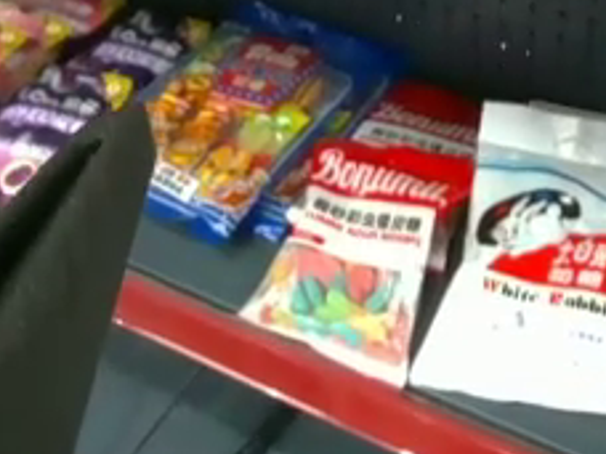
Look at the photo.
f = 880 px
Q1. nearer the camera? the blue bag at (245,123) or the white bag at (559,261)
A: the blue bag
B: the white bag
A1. B: the white bag

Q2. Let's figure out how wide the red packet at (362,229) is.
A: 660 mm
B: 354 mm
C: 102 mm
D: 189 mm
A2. C: 102 mm

